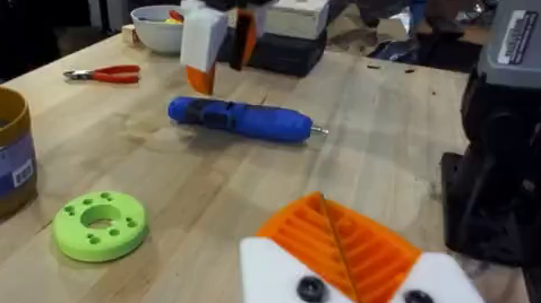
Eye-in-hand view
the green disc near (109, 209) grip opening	0.086 metres.
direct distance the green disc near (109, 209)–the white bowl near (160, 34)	0.506 metres.
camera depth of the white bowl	0.806 metres.
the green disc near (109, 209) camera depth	0.418 metres.
